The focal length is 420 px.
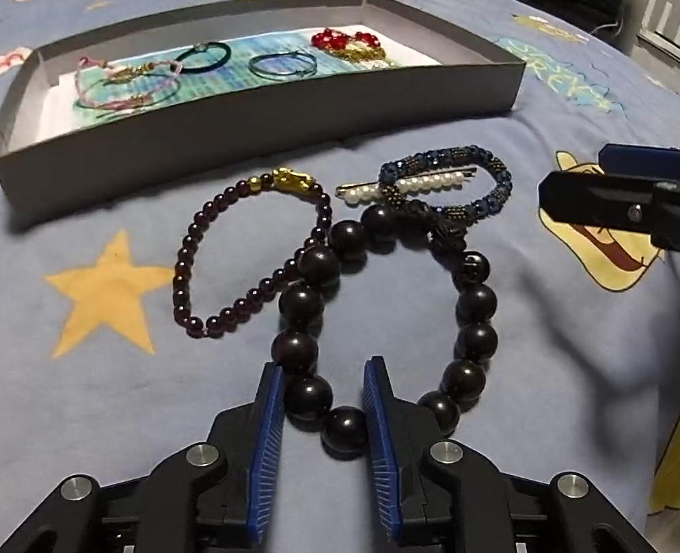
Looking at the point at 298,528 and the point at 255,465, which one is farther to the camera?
the point at 298,528

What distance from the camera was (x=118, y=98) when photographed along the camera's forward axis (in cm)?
21.8

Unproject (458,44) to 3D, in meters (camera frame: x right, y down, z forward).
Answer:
(0.090, -0.171, 0.270)

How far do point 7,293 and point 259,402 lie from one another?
0.342 ft

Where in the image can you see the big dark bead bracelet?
(477, 307)

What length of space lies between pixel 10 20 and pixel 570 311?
774mm

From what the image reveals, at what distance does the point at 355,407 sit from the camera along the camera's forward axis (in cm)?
12.2

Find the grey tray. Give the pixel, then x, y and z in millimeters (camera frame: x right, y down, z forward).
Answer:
[258, 141], at (-35, -58, 173)

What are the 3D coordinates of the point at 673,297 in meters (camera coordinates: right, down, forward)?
(0.167, 0.011, 0.162)

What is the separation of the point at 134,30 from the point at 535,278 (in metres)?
0.32

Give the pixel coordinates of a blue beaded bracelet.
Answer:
(494,182)

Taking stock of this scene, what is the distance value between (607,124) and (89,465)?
0.39 metres

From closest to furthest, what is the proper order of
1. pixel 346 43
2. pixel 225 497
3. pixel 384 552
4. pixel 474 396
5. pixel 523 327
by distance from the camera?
pixel 225 497 → pixel 384 552 → pixel 474 396 → pixel 523 327 → pixel 346 43

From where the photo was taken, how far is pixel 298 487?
0.10 metres

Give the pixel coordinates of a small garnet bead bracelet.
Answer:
(217, 244)

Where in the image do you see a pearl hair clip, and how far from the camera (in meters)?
(431, 184), 0.174 meters

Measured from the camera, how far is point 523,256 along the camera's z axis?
164 millimetres

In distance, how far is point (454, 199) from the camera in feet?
0.57

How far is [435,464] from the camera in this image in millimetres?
72

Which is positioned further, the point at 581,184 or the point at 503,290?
the point at 503,290

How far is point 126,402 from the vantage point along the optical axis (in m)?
0.11

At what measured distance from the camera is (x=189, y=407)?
0.11 meters
